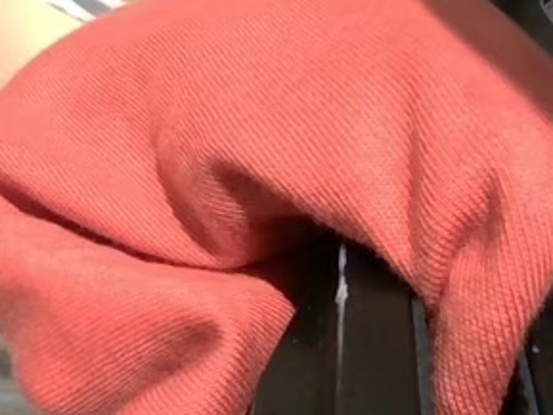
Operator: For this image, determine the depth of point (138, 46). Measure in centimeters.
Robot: ~10.6 cm
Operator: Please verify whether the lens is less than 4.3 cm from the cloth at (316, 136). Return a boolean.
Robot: false
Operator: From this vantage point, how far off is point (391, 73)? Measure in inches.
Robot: ~3.6 in
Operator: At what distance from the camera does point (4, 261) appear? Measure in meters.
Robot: ~0.101 m
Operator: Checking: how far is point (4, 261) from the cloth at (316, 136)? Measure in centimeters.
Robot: ~4.4 cm
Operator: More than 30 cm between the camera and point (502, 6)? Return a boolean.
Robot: true
